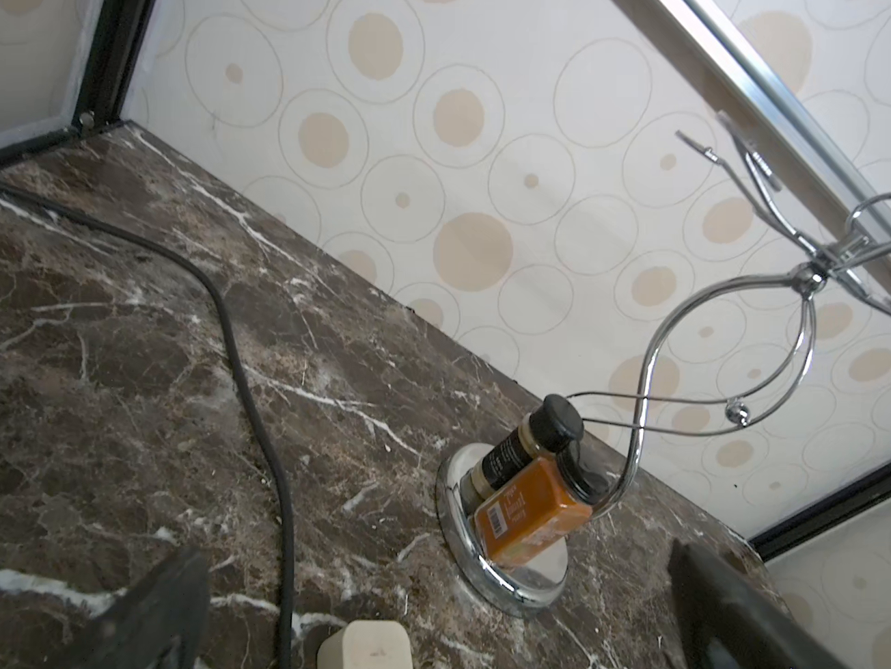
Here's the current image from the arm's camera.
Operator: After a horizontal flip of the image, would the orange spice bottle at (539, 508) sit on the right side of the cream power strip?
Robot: No.
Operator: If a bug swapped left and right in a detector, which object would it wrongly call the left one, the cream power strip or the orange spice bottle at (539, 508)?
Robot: The orange spice bottle.
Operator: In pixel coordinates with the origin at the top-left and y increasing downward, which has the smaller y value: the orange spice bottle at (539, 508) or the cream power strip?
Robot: The orange spice bottle.
